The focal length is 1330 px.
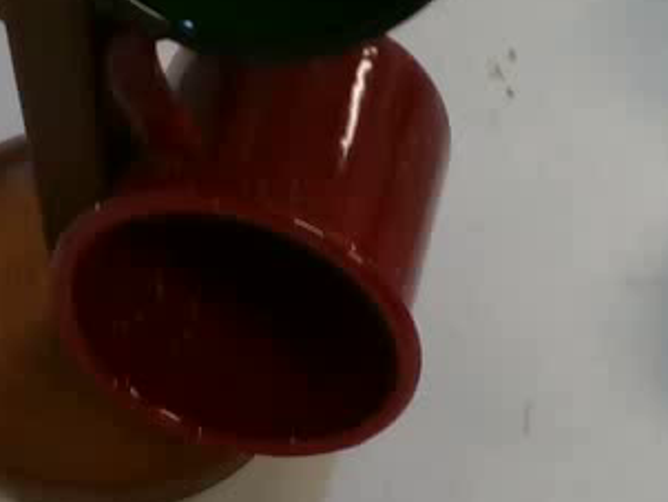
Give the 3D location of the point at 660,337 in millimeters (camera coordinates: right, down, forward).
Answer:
(109, 29, 455)

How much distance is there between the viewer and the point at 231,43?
0.876 ft

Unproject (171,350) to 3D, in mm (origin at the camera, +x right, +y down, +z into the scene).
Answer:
(-47, 29, 387)

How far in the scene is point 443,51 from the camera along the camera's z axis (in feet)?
1.751

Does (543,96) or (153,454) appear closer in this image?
(153,454)

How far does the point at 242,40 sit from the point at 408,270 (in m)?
0.091

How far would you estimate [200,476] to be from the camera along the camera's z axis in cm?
40.1

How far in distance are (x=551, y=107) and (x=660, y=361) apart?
0.117m

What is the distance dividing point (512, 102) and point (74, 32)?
233 millimetres

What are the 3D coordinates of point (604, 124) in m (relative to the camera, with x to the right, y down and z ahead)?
(0.101, -0.047, 0.513)

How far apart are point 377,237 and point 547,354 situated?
0.464 feet

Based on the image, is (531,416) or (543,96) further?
(543,96)

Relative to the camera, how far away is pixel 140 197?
1.062 ft

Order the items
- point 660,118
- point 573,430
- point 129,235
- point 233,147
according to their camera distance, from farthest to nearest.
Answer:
point 660,118, point 573,430, point 129,235, point 233,147

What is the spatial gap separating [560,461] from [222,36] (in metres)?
0.213

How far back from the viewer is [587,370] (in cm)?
44.6

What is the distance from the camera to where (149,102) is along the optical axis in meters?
0.324

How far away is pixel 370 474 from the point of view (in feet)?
1.372

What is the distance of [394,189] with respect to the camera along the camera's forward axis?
34.5cm

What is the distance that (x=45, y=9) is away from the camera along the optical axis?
1.055 ft

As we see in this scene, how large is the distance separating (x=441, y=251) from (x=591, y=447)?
90 millimetres

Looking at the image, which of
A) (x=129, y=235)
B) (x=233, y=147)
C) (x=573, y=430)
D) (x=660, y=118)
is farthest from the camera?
(x=660, y=118)

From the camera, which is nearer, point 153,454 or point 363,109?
point 363,109
